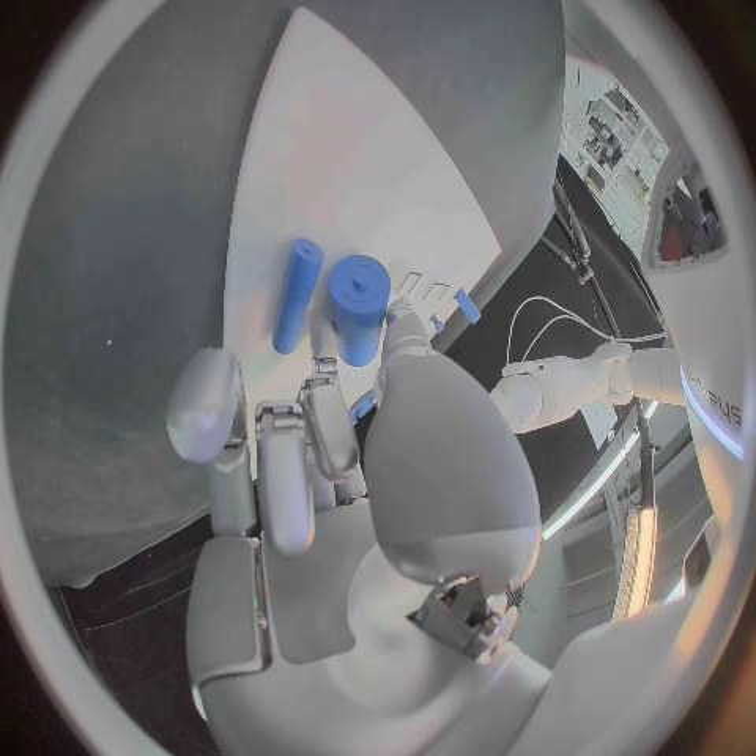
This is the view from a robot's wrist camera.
- length (the slimmer blue peg): 5 cm
- measured depth of the slimmer blue peg: 9 cm
